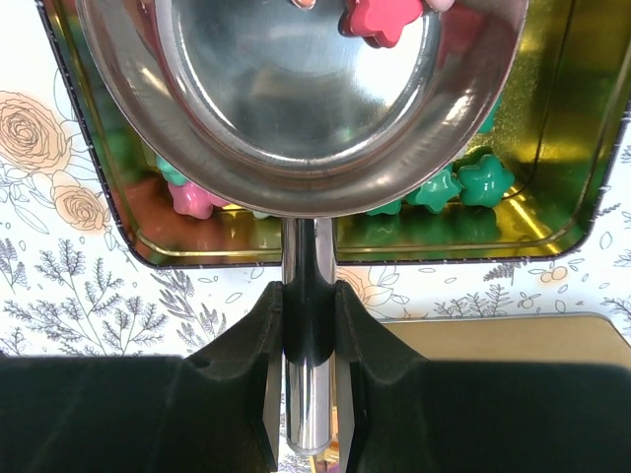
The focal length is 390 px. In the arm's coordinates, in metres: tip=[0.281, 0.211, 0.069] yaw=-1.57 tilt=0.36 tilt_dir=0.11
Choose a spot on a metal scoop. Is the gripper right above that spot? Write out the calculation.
Metal scoop: at (297, 120)
Spot straight below the gripper: (312, 290)
Error right in the image ≈ -0.005 m
Error up in the image ≈ 0.064 m
Image right, in the arm's axes = (cos(yaw), sin(yaw)) = (cos(-1.57), sin(-1.57)) = (0.001, -1.000)
Image up, in the arm's axes = (-sin(yaw), cos(yaw)) = (1.000, 0.001)
Move = error right × image right + error up × image up = -0.005 × (0.001, -1.000) + 0.064 × (1.000, 0.001) = (0.064, 0.005) m
Target = tip + move = (0.281, 0.211) + (0.064, 0.005) = (0.345, 0.216) m
Distance to move = √(0.064² + 0.005²) = 0.064 m
Lined up (within 0.02 m)? 0.064 ≥ 0.02, so no
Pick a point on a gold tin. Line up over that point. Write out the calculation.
Gold tin: at (553, 135)
Spot straight below the gripper: (312, 290)
Error right in the image ≈ 0.098 m
Error up in the image ≈ 0.050 m
Image right, in the arm's axes = (cos(yaw), sin(yaw)) = (cos(-1.57), sin(-1.57)) = (0.001, -1.000)
Image up, in the arm's axes = (-sin(yaw), cos(yaw)) = (1.000, 0.001)
Move = error right × image right + error up × image up = 0.098 × (0.001, -1.000) + 0.050 × (1.000, 0.001) = (0.050, -0.098) m
Target = tip + move = (0.281, 0.211) + (0.050, -0.098) = (0.331, 0.113) m
Distance to move = √(0.050² + (-0.098)²) = 0.110 m
Lined up to begin with (within 0.02 m)? 0.110 ≥ 0.02, so no
